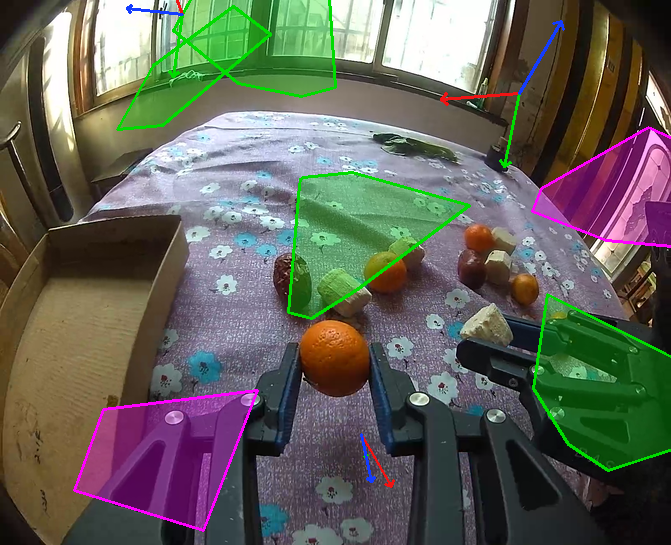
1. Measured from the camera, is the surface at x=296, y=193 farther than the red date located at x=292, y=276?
yes
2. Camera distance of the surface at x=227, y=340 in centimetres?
16.2 centimeters
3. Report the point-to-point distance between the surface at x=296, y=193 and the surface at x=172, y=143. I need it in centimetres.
33.9 centimeters
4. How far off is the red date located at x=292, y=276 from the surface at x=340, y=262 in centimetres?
6.0 centimeters
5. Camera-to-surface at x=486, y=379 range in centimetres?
16.4 centimeters
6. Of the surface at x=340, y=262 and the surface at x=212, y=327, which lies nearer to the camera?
the surface at x=212, y=327
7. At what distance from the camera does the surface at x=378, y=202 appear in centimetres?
30.2 centimeters
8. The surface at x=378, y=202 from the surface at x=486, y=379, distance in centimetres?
23.0 centimeters
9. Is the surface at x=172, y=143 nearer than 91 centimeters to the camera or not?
yes
